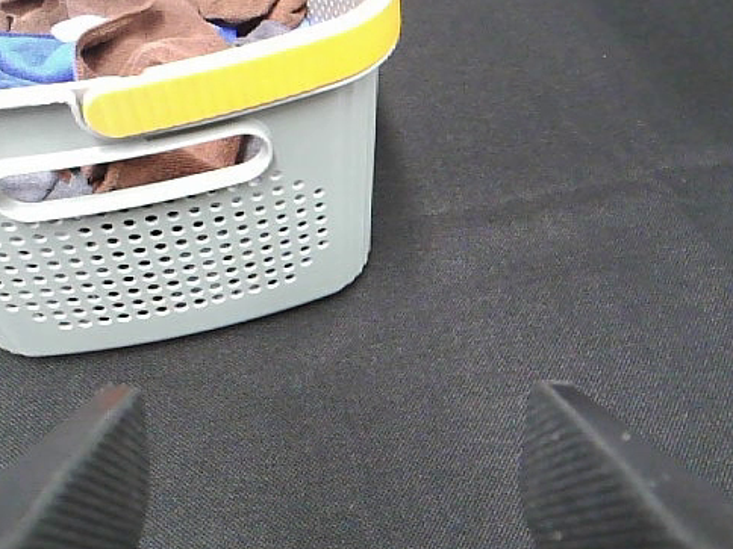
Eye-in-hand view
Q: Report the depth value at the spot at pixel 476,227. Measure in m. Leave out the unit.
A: 0.49
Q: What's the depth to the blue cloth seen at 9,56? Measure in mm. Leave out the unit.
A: 472
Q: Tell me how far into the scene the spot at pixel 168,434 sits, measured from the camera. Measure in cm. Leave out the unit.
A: 40
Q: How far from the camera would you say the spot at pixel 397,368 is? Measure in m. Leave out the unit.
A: 0.42
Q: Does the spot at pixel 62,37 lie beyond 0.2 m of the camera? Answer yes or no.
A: Yes
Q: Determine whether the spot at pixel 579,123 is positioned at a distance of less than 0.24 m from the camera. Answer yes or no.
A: No
